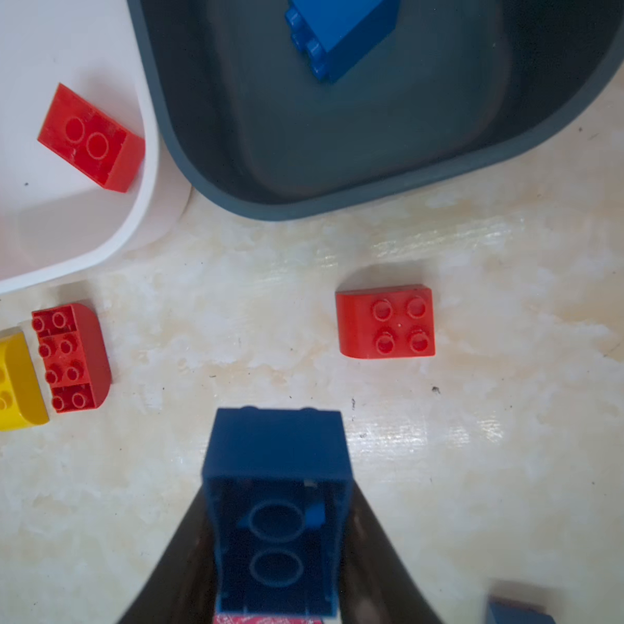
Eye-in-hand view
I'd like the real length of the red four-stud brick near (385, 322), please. 4.8 centimetres.
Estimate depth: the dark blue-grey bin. 13.5 centimetres.
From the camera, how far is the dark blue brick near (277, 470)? 6.8 centimetres.
